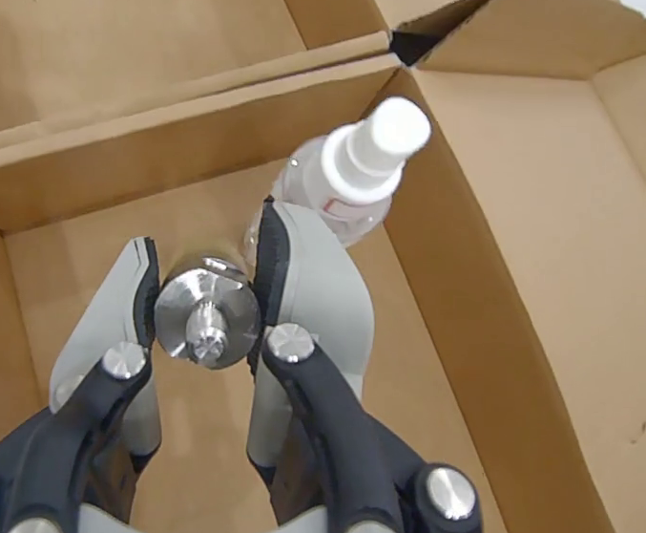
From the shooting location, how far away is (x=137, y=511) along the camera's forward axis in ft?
0.670

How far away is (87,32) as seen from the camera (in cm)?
24.2

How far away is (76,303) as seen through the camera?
8.41 inches

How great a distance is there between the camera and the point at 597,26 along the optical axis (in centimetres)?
27.7

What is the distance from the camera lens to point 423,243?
25.2cm

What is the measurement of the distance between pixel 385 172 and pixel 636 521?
19.2cm

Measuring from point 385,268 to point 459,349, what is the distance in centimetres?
5.6

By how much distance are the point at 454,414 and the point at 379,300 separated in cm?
7.2

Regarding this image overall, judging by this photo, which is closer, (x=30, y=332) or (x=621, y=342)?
(x=30, y=332)

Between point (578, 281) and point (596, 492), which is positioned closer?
point (596, 492)

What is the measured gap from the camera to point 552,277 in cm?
23.0

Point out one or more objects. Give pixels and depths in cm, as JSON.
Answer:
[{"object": "bottle", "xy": [363, 165], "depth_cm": 13.3}]

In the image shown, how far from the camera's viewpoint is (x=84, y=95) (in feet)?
0.772

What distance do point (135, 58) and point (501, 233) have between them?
0.219 m

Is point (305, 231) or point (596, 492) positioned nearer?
point (305, 231)

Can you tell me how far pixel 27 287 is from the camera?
20.7cm

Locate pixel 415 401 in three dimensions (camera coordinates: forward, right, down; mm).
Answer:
(260, 47, 71)

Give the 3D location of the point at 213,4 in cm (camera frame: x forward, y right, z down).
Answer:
(27.0, -6.9, -16.6)
